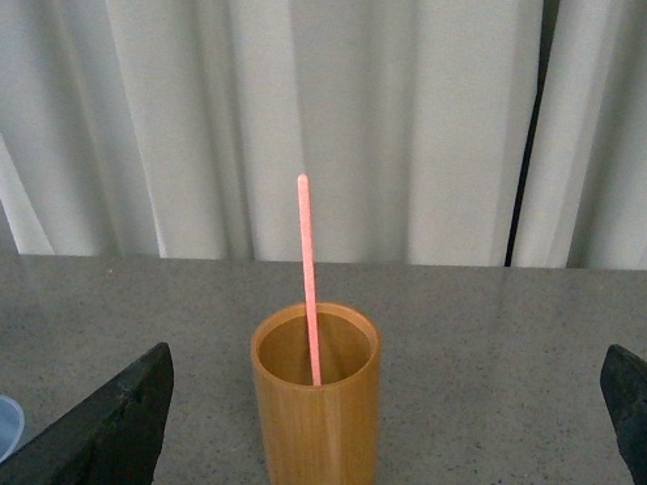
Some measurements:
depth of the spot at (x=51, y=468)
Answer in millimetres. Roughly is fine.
68 millimetres
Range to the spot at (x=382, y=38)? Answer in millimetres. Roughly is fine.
535 millimetres
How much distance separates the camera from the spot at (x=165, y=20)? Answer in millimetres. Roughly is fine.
513 millimetres
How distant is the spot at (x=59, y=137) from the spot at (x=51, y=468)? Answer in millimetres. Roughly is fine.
618 millimetres
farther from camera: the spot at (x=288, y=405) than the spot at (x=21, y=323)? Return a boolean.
false
